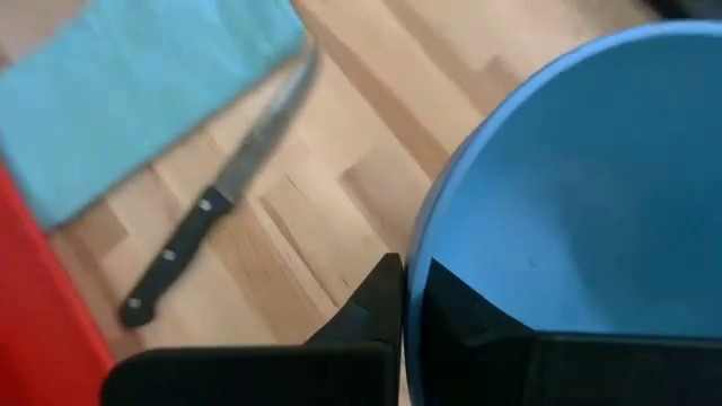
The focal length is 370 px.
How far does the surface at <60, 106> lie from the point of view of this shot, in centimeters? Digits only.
25
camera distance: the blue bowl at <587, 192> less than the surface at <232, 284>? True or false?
True.
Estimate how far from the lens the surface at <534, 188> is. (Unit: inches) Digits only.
5
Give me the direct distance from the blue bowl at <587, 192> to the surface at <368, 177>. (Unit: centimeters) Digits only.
12
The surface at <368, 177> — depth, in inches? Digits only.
8
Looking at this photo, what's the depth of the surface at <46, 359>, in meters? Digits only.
0.25
